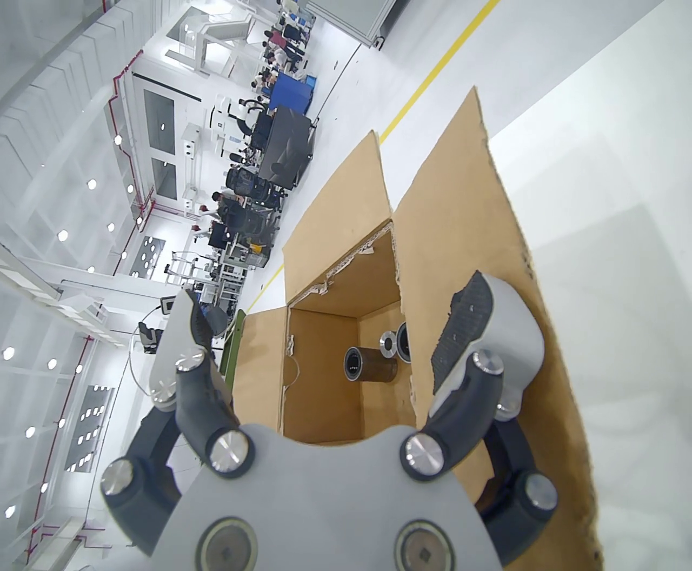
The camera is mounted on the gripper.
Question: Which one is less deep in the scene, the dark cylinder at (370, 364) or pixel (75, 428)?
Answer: the dark cylinder at (370, 364)

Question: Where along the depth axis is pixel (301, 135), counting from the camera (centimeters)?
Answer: 327.6 centimeters

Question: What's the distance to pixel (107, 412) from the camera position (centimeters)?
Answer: 530.7 centimeters

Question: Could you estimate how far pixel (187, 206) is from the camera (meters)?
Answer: 6.584 meters

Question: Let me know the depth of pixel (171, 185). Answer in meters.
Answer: 6.818 meters

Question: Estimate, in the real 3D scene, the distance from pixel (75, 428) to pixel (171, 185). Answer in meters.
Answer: 6.074 meters

